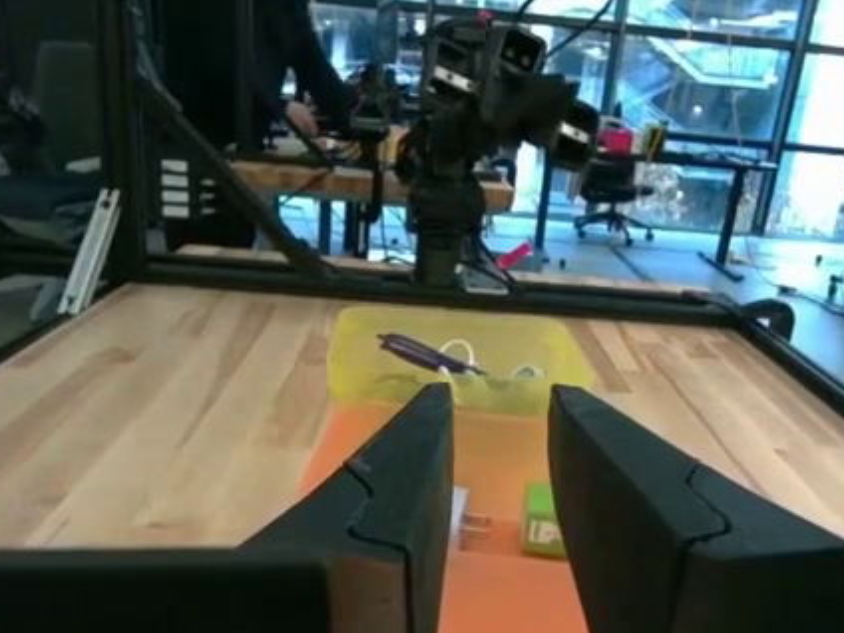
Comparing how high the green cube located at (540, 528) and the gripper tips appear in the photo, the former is lower.
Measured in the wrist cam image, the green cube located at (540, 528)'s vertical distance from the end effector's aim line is 18.8 centimeters down.
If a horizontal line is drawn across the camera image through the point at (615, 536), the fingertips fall above it.
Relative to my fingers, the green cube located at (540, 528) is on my right.
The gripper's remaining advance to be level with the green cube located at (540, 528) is 20.4 centimeters.
